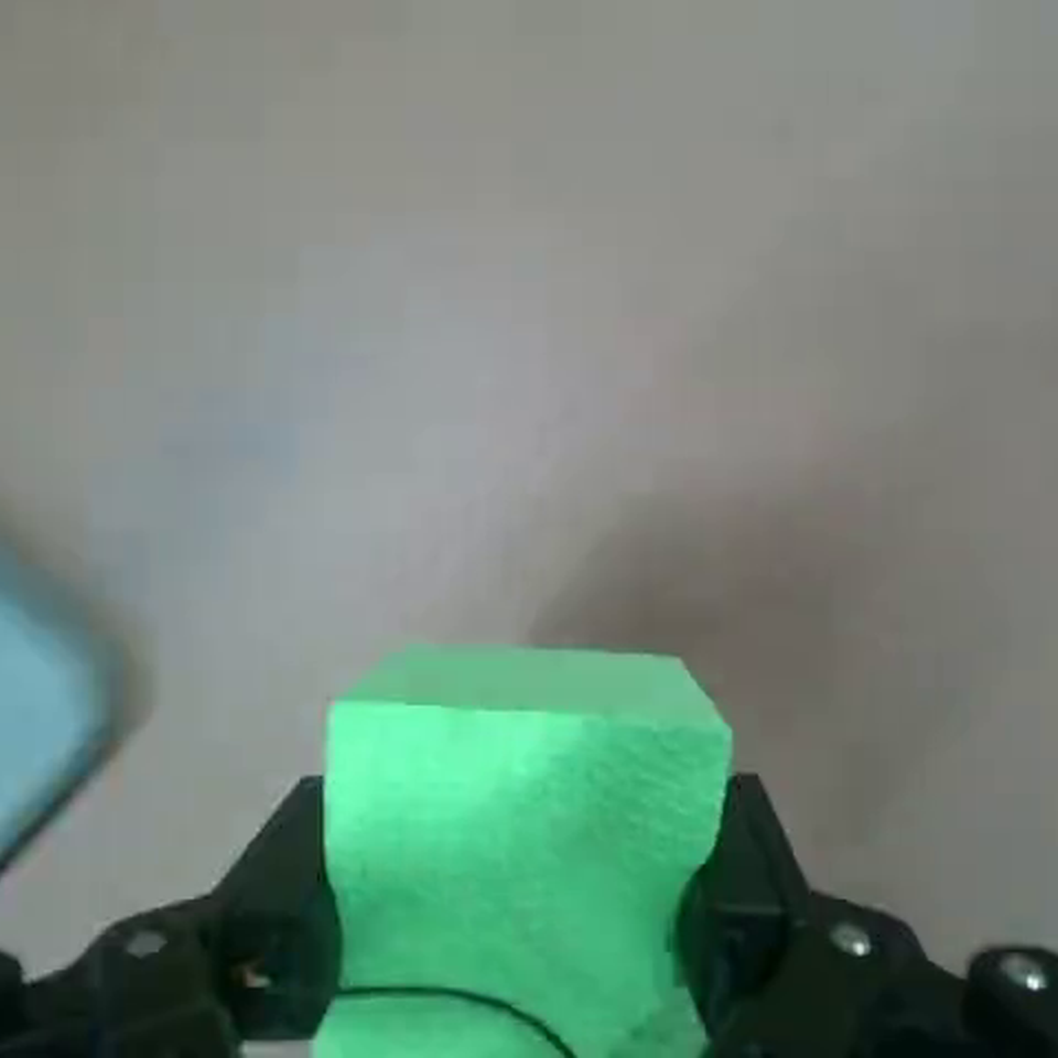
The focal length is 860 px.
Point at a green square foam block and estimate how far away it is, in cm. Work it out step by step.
Location: (525, 799)
Endpoints: (324, 835), (700, 862)
Span in the image = √((700 − 324)² + (862 − 835)²) = 377 px
Physical span ≈ 5.3 cm
Distance from the camera = focal length × physical span / span in the image = 860 × 5.3 / 377 = 12.1 cm
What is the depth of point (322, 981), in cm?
10.9
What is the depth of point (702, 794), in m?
0.120
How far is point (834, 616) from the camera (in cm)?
31.8
